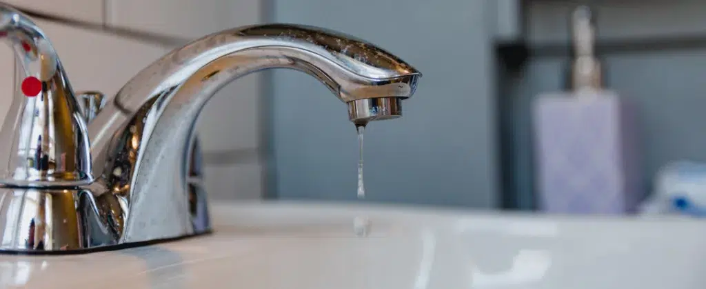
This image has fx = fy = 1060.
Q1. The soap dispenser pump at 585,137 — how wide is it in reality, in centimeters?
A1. 7.8 centimeters

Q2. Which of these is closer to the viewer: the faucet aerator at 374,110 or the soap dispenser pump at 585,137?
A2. the faucet aerator

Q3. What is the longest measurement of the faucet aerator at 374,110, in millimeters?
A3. 25 millimeters

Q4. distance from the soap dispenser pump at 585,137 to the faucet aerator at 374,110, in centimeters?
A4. 35.6 centimeters

